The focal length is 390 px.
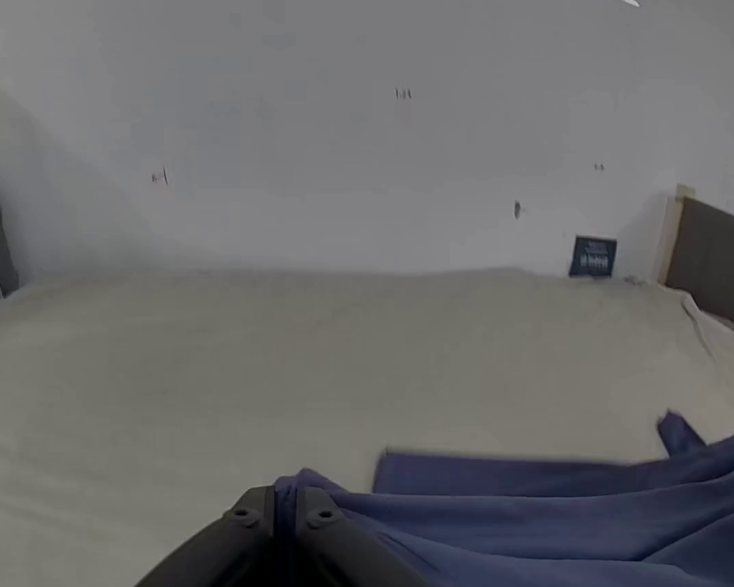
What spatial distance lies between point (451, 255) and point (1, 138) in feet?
4.711

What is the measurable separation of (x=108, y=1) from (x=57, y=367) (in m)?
0.970

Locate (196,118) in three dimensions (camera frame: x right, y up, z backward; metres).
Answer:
(-0.415, 0.461, -0.867)

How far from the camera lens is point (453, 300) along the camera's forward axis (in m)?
0.850

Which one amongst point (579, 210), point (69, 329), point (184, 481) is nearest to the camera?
point (184, 481)

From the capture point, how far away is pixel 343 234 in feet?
3.373

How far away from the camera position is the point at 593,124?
962 mm

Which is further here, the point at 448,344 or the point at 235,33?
the point at 235,33

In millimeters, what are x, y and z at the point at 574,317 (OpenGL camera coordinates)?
(470, -46, -810)

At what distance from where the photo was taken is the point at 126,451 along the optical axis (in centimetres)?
37.4

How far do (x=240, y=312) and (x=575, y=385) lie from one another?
2.048 feet

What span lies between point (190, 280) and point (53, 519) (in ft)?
2.221

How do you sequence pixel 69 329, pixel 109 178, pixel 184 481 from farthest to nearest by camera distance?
pixel 109 178 → pixel 69 329 → pixel 184 481

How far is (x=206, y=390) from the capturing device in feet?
1.648

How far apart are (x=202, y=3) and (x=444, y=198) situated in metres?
0.808

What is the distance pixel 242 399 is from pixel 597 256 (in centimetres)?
113.3

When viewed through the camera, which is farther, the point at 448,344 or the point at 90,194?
the point at 90,194

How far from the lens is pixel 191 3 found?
0.743 m

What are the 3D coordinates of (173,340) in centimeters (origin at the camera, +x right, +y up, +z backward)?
(-33.6, -8.1, -61.6)

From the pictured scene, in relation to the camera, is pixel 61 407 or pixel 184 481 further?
pixel 61 407

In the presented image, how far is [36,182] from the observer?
0.853 metres

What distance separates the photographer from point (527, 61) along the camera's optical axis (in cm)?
88.5

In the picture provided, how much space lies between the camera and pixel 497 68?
0.892 metres
